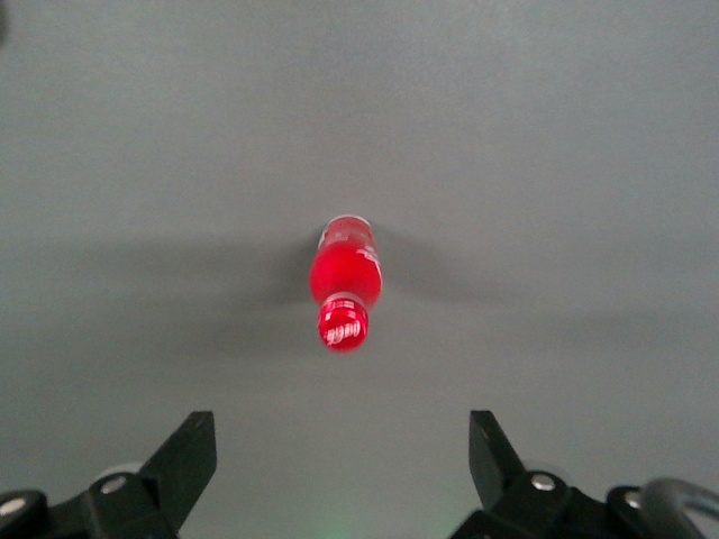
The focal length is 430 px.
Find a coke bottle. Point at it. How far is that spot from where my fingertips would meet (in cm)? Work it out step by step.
Where the fingertips would meet: at (337, 418), depth ~ 15.5 cm
Coke bottle: at (333, 277), depth ~ 25.2 cm
Ahead = object depth - fingertip depth = 25.2 - 15.5 = 9.7 cm
Right of the fingertips ~ -0.9 cm
Down from the fingertips ~ -4.9 cm
Straight-line distance = sqrt(ahead**2 + right**2 + down**2) = sqrt(9.7**2 + (-0.9)**2 + (-4.9)**2) = 10.9 cm
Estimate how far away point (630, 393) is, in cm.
45.4
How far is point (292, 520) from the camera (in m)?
0.498
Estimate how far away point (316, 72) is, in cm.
34.9
